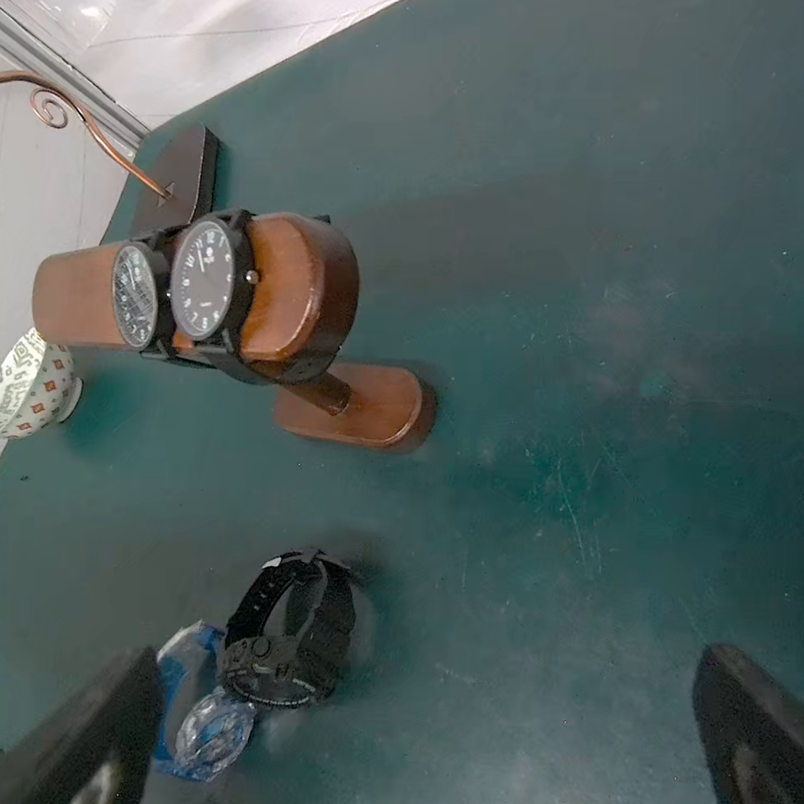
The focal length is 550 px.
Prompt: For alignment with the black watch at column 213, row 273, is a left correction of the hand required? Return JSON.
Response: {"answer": true}

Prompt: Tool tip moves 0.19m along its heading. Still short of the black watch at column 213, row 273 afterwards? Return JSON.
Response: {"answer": false}

